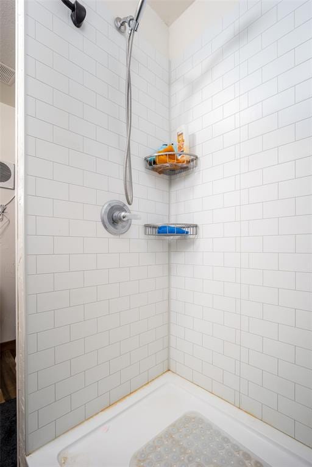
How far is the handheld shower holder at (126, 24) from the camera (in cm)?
123.0
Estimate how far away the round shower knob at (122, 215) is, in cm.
119.2
